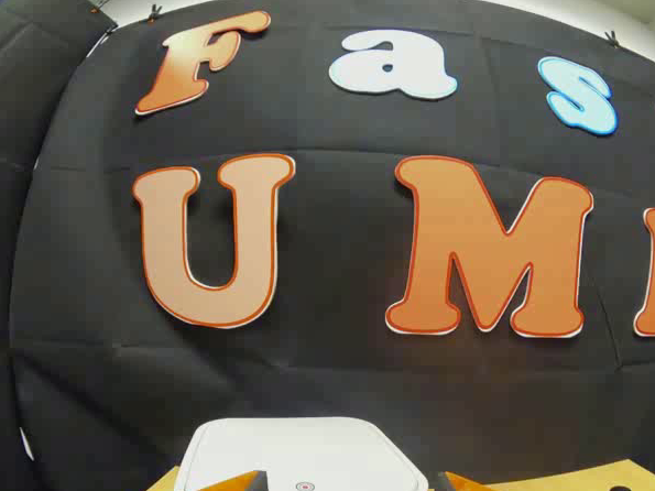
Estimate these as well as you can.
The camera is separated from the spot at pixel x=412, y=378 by fifty-four centimetres.
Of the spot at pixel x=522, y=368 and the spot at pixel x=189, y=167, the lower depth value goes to the spot at pixel x=522, y=368.
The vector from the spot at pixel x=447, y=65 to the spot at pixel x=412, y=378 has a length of sixty-eight centimetres.
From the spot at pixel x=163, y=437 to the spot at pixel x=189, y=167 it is sixty-three centimetres.
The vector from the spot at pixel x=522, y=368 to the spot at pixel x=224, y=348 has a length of fifty-four centimetres.
